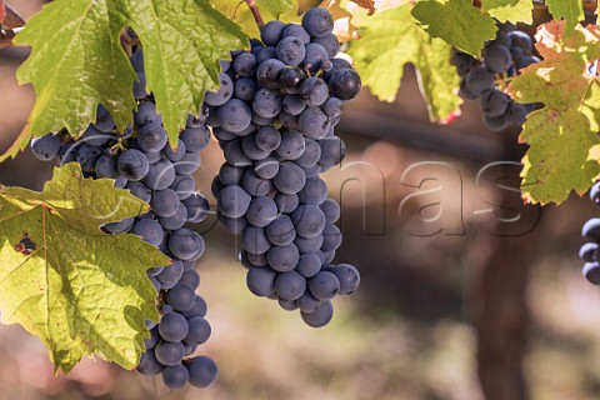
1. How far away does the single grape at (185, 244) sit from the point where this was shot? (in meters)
Roughly 0.600 meters.
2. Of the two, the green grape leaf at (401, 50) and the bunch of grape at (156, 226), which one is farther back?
The farther one is the green grape leaf.
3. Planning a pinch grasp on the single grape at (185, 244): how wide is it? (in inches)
About 0.6 inches, judging by the image.
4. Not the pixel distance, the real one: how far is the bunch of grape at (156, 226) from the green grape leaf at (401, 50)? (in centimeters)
~23.7 centimeters
